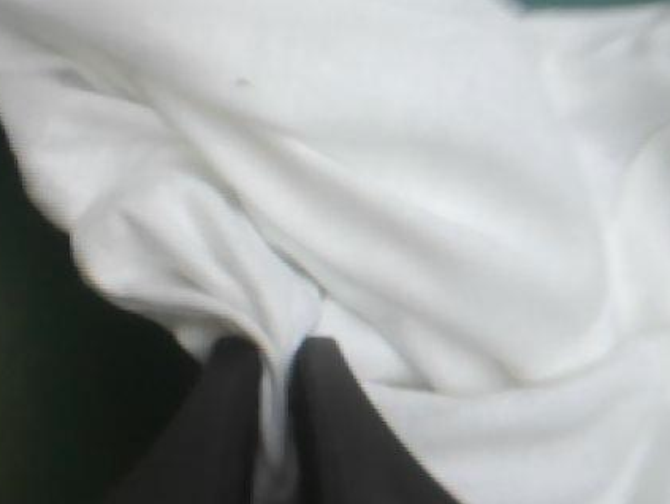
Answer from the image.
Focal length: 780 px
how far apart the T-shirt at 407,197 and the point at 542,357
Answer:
4.0 cm
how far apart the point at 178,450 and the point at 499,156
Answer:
9.3 cm
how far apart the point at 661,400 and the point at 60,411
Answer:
11.9 cm
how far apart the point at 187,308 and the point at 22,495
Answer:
6.9 cm
